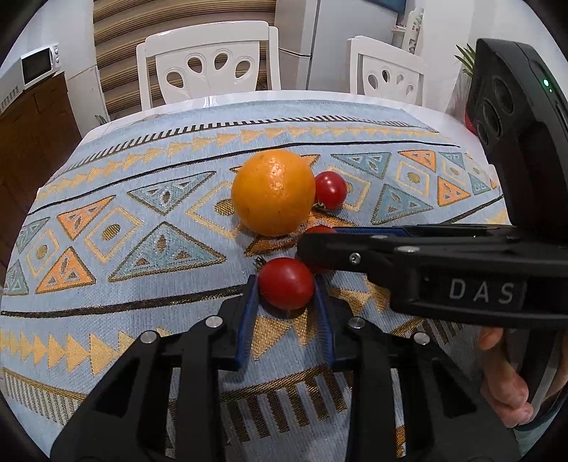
1. If you measured straight from the spot at pixel 194,393 to the spot at pixel 307,267 with a ruler, what would you get in meters? Round it. Tell me briefly.
About 0.08 m.
2. Compute the depth of the spot at pixel 399,81 in camera coordinates. Give it in meters. Round it. Tell me briefly.
Roughly 0.54 m from the viewpoint.
3. Of the spot at pixel 194,393 and the spot at pixel 427,323, which is a longer way from the camera? Tell me briefly.
The spot at pixel 427,323.
4. Is it the spot at pixel 381,120 or the spot at pixel 163,348 that's closer to the camera? Answer in a sentence.
The spot at pixel 163,348 sits closer.
